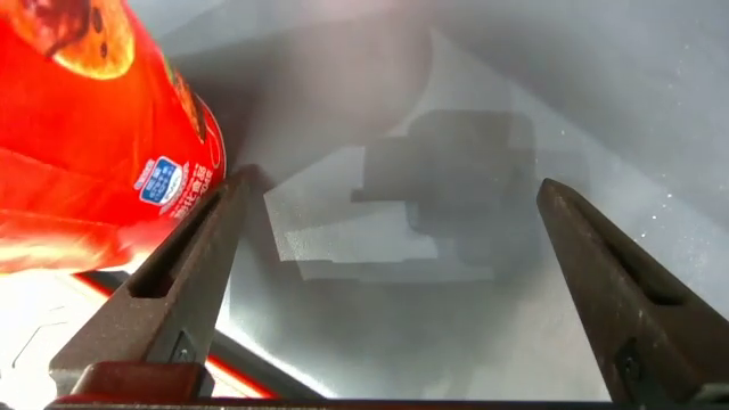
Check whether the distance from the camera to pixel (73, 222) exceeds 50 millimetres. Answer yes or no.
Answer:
yes
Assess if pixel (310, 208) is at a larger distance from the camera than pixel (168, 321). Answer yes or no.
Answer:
yes
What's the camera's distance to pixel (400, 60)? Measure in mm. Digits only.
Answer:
143
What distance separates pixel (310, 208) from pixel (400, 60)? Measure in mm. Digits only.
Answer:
66
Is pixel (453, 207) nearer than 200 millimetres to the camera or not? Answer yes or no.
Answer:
yes
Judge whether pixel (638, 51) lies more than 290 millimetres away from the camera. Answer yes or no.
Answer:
no
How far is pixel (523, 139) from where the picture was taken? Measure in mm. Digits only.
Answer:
148
